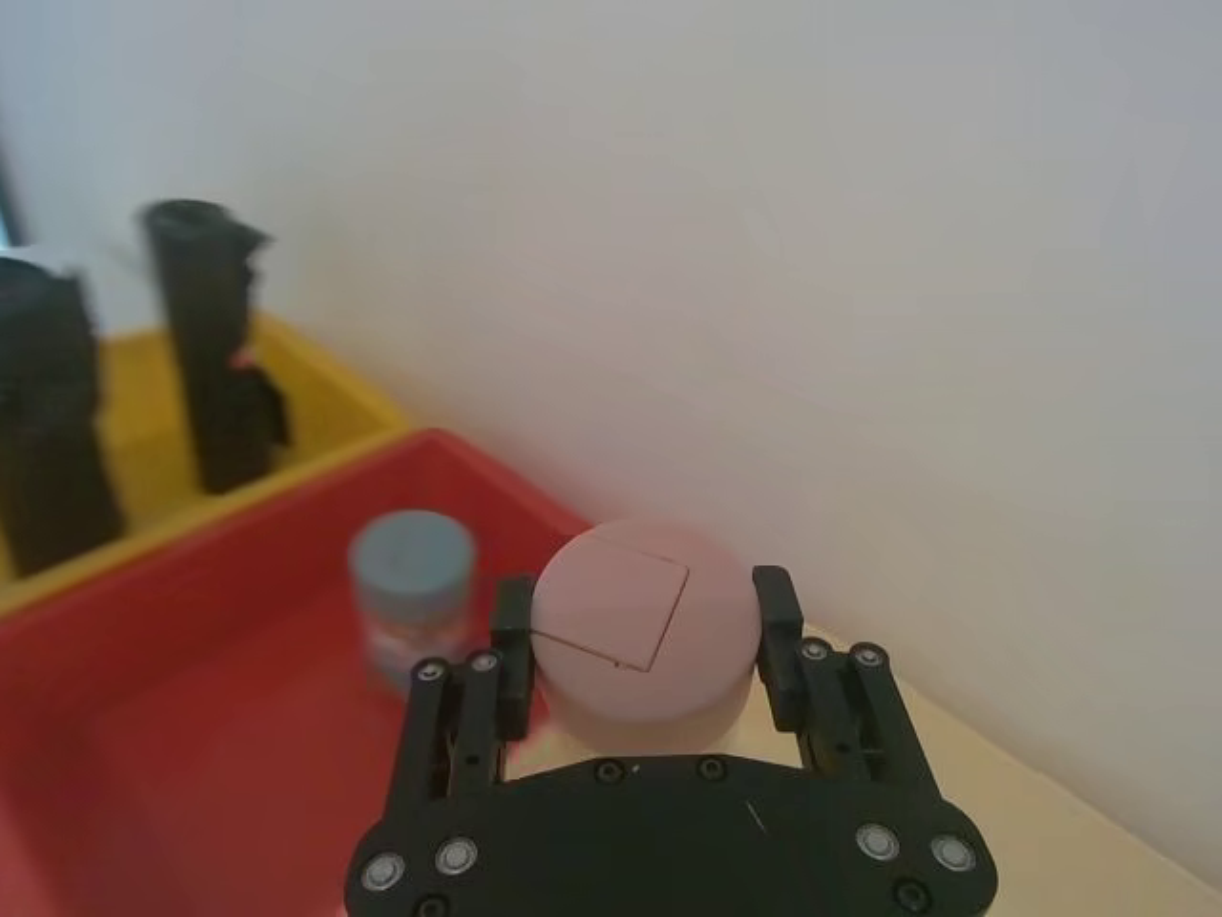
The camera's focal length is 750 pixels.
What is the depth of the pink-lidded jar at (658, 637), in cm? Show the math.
Physical span ≈ 4.8 cm
Endpoints: (533, 637), (758, 637)
Span in the image = 758 - 533 = 225 px
Distance = focal length · physical span / span in the image = 750 · 4.8 / 225 = 16.0 cm
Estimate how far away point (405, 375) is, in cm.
46.5
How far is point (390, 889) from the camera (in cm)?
10.0
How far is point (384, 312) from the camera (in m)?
0.454
